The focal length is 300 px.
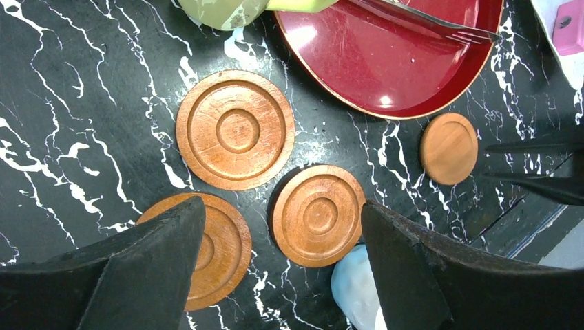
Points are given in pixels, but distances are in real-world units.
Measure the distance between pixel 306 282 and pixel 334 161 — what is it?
0.444 ft

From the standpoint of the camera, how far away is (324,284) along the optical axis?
13.15 inches

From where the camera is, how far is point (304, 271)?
0.323 metres

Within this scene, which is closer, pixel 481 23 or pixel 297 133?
pixel 297 133

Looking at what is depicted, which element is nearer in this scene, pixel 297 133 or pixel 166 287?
pixel 166 287

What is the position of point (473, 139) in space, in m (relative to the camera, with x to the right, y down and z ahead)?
(0.243, -0.037, 0.384)

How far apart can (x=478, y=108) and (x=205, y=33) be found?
354mm

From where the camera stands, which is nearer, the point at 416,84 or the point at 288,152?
the point at 288,152

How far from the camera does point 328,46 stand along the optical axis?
0.301m

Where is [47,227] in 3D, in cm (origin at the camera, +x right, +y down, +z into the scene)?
(-19.0, 4.7, 23.4)

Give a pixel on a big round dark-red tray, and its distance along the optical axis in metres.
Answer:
(386, 62), 0.327 metres

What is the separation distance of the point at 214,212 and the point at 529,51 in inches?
18.93

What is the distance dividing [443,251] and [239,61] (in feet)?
0.801

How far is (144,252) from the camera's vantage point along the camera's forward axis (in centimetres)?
8.7

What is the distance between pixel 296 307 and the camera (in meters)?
0.325

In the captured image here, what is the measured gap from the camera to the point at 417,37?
0.340 metres

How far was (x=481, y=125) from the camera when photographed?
397 mm

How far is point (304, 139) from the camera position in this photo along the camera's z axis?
1.005 ft
